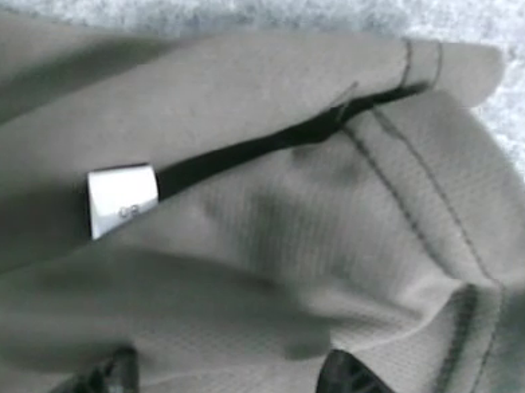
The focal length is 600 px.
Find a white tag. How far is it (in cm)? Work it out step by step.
Location: (121, 201)
Edges: (89, 205), (157, 198)
Span in pixels = √((157 − 89)² + (205 − 198)²) = 68 px
Physical span ≈ 1.5 cm
Depth = focal length × physical span ÷ span in pixels = 600 × 1.5 ÷ 68 = 13.2 cm
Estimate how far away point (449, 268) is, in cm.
12.7
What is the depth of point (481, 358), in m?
0.14
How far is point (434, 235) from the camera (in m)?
0.12
